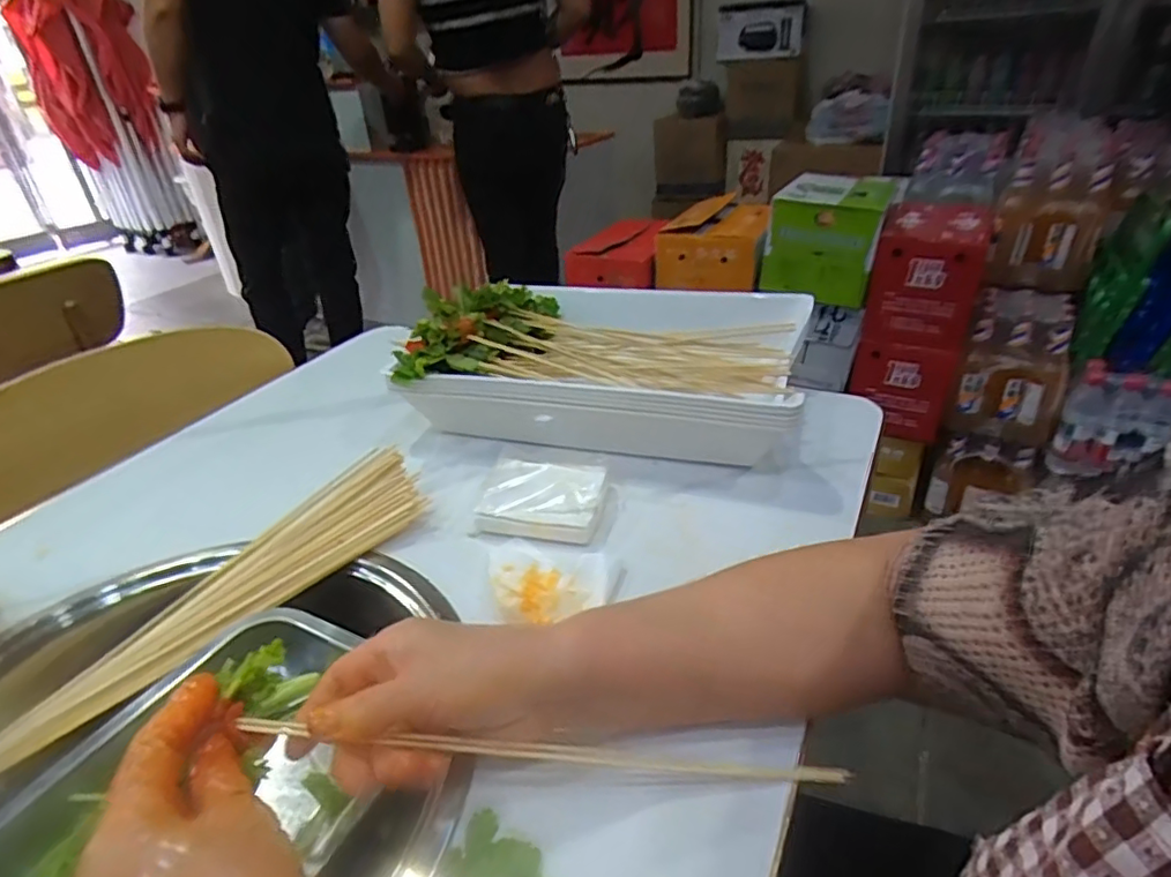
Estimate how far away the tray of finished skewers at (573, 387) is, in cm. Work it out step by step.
Edges: (390, 385), (805, 398)
Physical size ≈ 43.6 cm
Apparent size = sqrt((805 - 390)^2 + (398 - 385)^2) = 415 px
Focal length ≈ 660 px
Depth = focal length * physical size / apparent size = 660 * 43.6 / 415 = 69.3 cm
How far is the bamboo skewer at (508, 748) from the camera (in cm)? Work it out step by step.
Edges: (236, 724), (848, 782)
Physical size ≈ 32.2 cm
Apparent size = sqrt((848 - 236)^2 + (782 - 724)^2) = 615 px
Depth = focal length * physical size / apparent size = 660 * 32.2 / 615 = 34.6 cm
